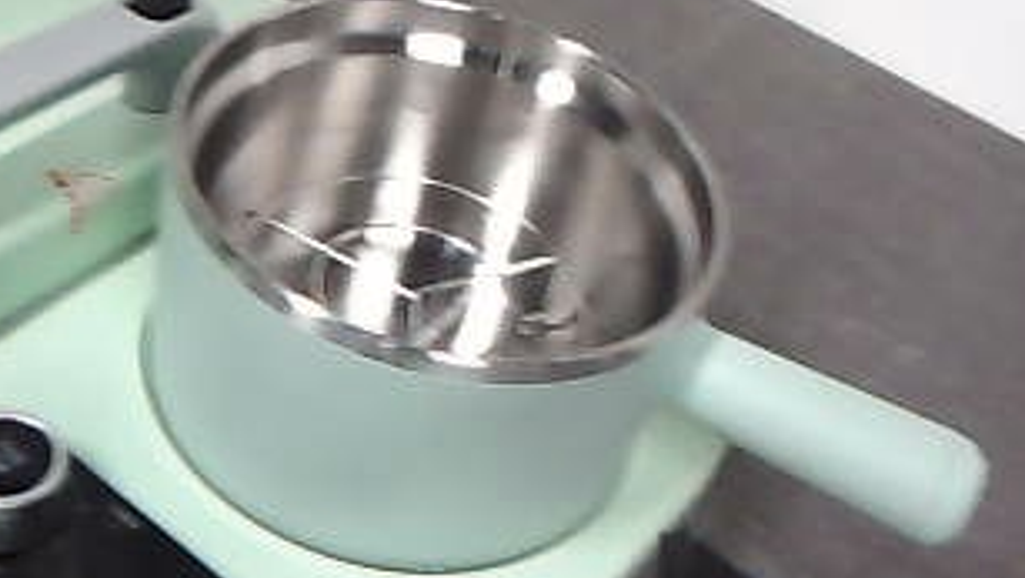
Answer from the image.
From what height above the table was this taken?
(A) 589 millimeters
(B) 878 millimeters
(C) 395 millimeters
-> (C)
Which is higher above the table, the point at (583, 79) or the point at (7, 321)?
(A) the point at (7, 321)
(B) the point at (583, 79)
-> (B)
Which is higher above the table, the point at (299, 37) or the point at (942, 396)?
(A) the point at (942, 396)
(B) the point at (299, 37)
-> (B)
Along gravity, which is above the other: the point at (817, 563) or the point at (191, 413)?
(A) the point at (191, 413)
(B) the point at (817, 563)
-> (A)
